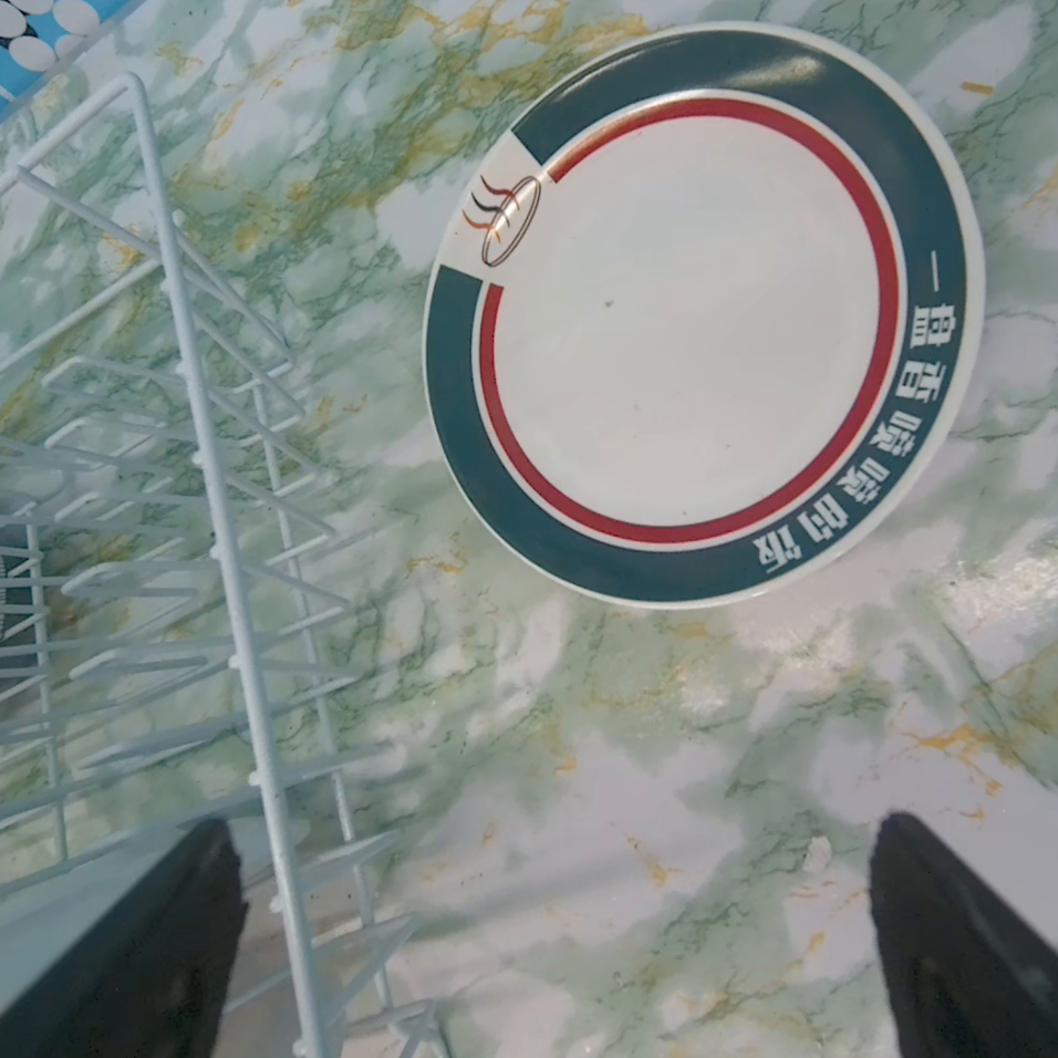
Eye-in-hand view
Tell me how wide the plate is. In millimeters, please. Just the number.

175

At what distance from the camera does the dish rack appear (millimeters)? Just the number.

378

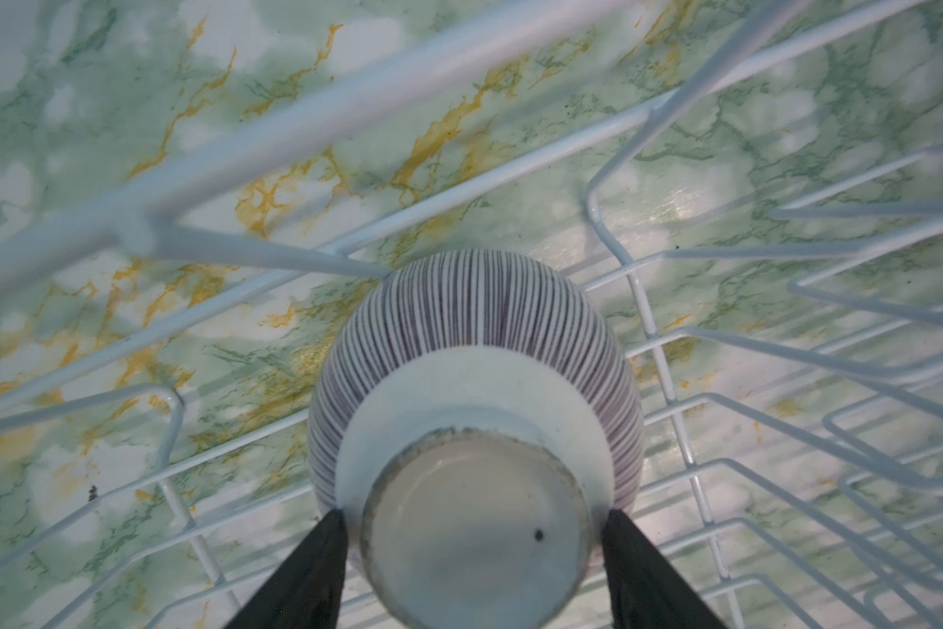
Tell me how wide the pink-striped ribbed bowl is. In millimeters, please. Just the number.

80

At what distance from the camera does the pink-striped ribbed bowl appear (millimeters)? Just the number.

80

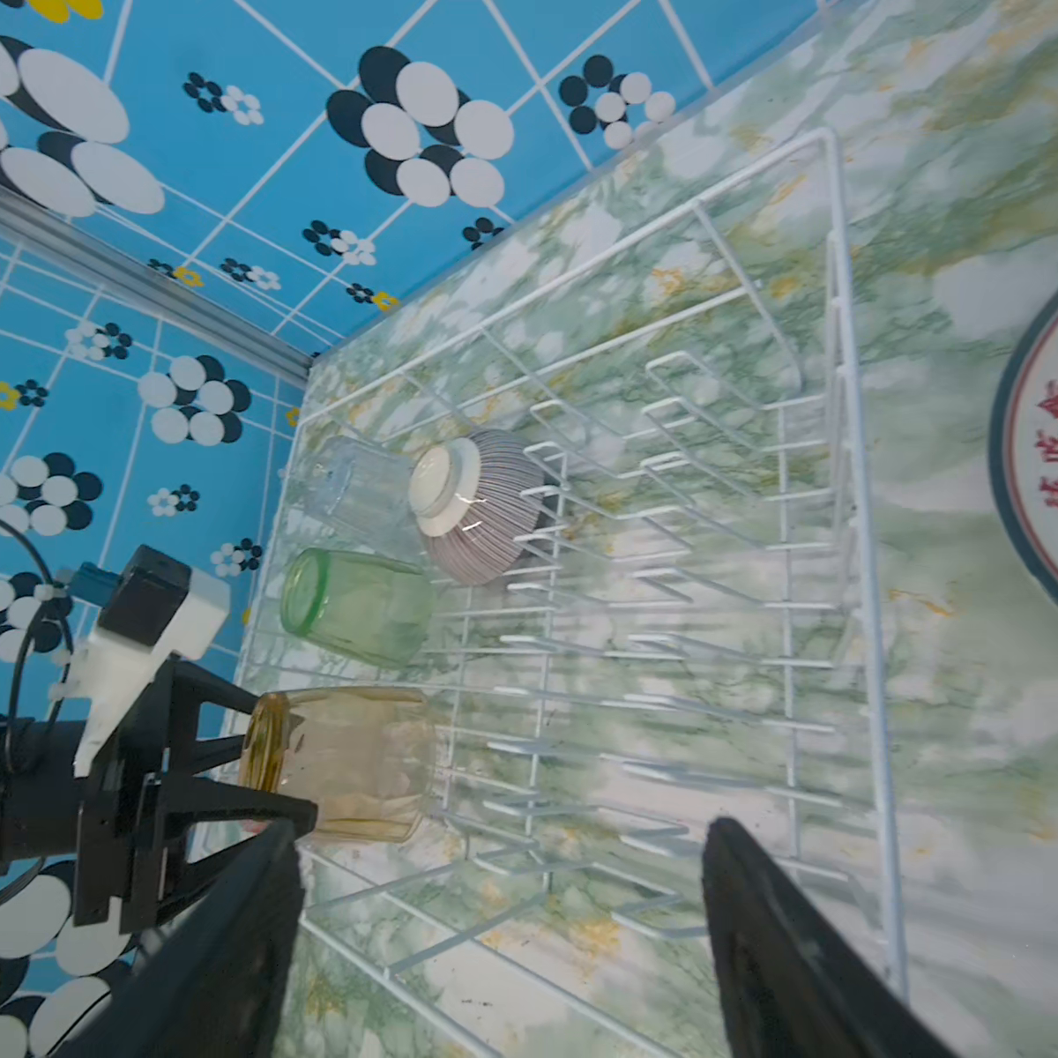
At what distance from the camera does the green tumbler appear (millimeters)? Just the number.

429

